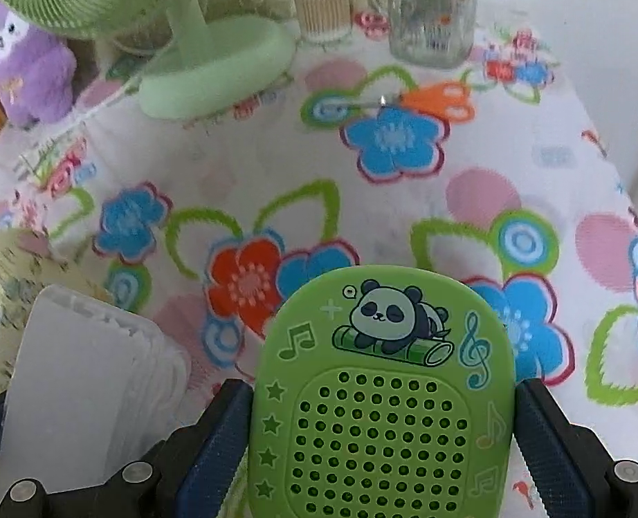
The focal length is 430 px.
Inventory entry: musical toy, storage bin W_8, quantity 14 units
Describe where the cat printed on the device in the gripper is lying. It's a panda, not a cat, lying on a bamboo stalk.
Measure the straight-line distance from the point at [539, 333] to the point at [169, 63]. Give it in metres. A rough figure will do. approximately 0.42 m
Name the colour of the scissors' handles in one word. Orange
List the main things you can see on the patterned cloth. Panda-decorated device, scissors, fan, glass jar, plastic container, purple plush toy
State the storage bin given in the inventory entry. W_8
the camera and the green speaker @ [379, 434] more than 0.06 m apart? yes
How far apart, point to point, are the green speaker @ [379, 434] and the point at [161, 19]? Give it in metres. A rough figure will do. approximately 0.54 m
